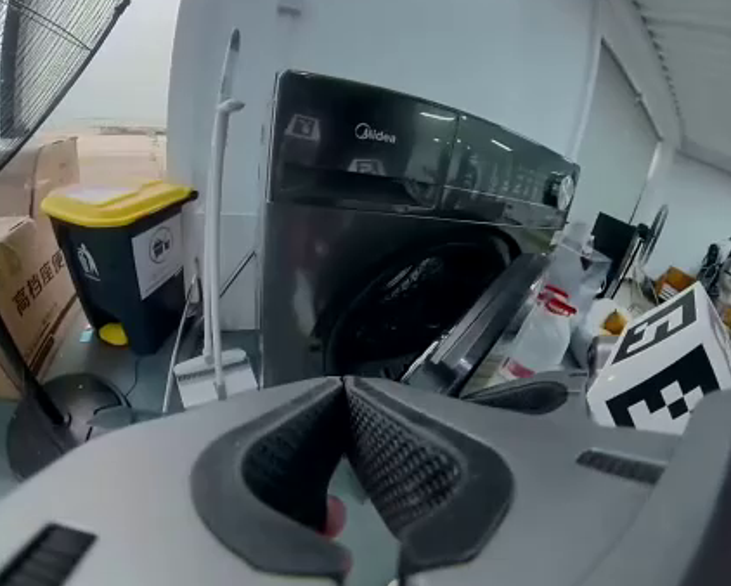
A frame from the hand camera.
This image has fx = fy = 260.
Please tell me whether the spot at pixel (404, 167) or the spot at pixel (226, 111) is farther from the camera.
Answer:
The spot at pixel (226, 111).
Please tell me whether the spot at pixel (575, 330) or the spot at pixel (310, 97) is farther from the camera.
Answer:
The spot at pixel (575, 330).
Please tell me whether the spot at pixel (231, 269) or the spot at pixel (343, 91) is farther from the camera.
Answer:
The spot at pixel (231, 269).
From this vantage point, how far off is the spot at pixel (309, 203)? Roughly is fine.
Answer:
About 27 centimeters.
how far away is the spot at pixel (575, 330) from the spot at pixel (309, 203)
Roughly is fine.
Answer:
About 226 centimeters.
